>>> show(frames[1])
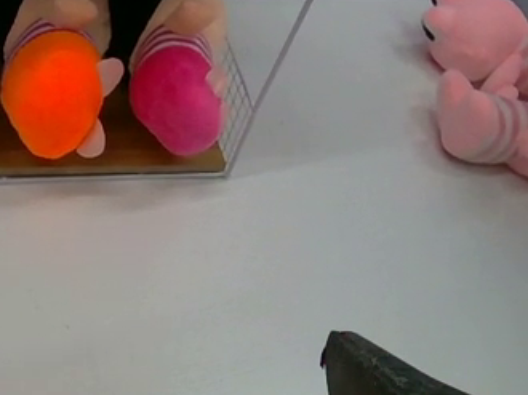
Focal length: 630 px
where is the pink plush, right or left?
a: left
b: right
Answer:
a
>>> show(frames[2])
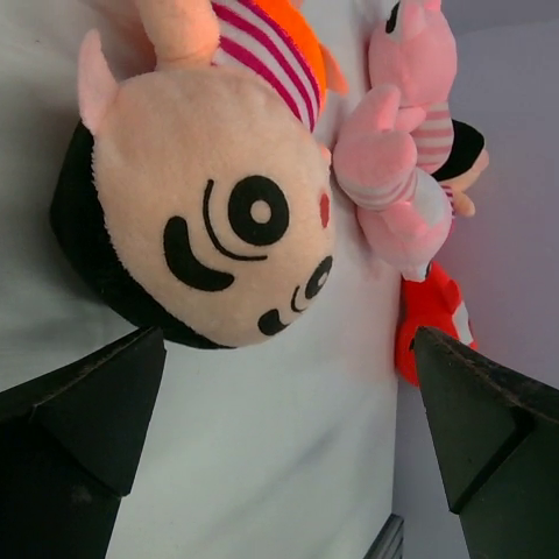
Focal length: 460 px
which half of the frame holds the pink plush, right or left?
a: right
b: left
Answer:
a
